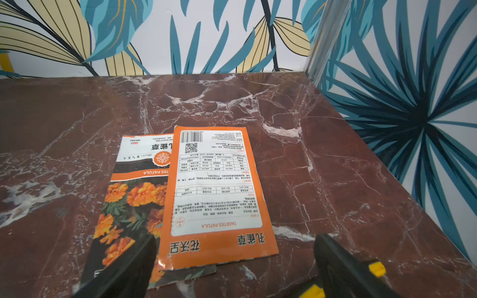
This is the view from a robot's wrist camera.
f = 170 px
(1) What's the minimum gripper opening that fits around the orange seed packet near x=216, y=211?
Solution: I'd put it at 11.2 cm.
